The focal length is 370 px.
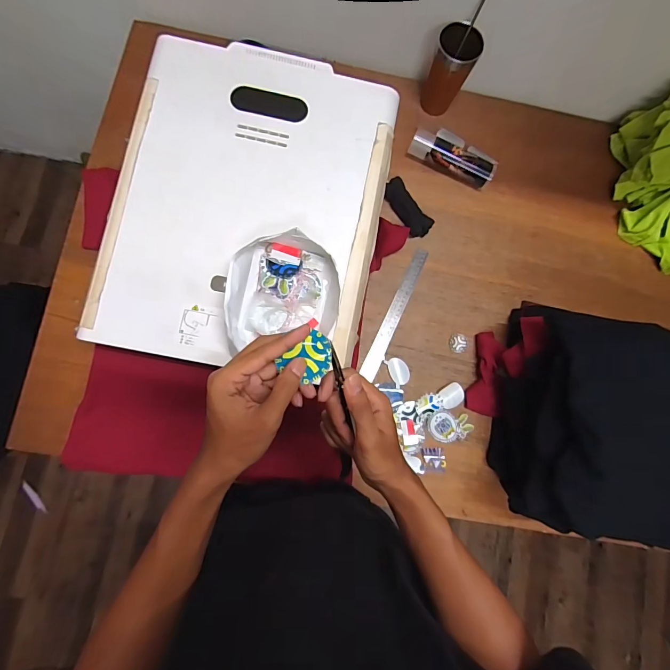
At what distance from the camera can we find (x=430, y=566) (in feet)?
1.23

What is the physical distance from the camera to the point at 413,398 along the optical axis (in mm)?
719

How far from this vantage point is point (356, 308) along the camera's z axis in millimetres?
574

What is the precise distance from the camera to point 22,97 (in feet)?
4.65

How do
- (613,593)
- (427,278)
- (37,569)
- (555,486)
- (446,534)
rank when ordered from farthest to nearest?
1. (613,593)
2. (37,569)
3. (427,278)
4. (555,486)
5. (446,534)

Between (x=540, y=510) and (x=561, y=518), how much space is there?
28mm

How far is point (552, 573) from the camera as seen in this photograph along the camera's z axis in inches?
58.30

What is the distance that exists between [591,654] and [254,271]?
1.97 metres

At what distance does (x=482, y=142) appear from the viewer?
809mm

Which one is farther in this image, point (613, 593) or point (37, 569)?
point (613, 593)

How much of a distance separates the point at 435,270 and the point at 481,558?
4.345ft

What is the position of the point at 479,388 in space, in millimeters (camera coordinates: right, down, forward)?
(285, 105, 725)

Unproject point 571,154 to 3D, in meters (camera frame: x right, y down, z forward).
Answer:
(0.529, -0.402, 0.820)

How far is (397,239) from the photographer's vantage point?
0.73 m

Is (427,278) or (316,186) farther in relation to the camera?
(427,278)

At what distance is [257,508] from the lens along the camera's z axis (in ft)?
1.40

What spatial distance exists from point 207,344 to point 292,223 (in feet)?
0.74

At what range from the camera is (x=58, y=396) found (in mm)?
694

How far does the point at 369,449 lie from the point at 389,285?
0.46 metres

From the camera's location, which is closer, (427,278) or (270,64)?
(270,64)

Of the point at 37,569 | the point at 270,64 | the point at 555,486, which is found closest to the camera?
the point at 555,486

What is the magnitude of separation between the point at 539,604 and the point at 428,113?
5.927 ft

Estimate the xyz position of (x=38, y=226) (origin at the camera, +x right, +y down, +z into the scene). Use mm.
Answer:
(-1265, -461, 1566)
